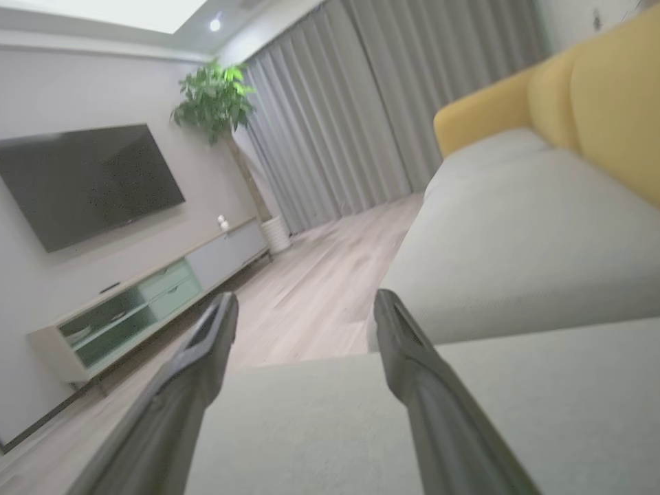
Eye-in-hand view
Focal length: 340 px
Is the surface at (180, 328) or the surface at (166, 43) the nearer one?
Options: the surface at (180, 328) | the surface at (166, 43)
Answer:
the surface at (180, 328)
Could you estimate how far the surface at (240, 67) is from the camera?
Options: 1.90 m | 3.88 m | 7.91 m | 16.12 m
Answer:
3.88 m
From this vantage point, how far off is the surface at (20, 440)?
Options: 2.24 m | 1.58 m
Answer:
1.58 m
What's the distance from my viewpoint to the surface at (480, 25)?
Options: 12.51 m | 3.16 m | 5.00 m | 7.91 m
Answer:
3.16 m
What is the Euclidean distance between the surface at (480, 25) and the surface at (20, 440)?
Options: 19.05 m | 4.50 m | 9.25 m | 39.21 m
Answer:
4.50 m
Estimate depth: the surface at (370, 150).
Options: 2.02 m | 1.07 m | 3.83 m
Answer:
3.83 m
